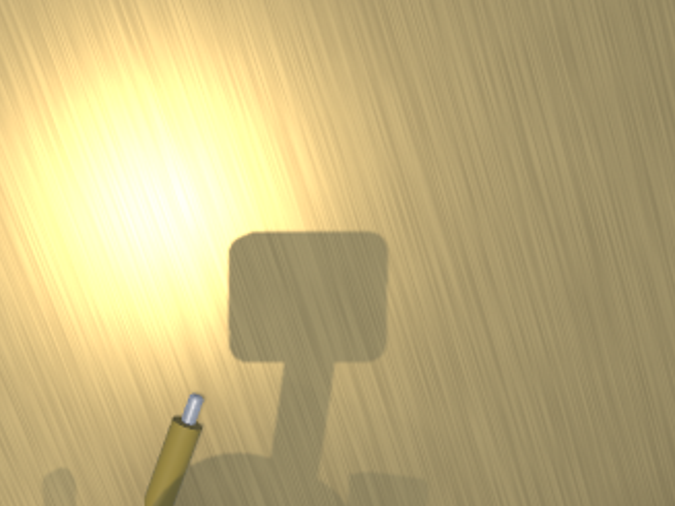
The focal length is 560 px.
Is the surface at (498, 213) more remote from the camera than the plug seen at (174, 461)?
yes

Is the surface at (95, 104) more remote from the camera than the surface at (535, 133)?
no

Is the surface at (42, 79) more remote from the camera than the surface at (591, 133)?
no

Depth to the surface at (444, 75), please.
8.7 inches

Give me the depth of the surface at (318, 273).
8.3 inches

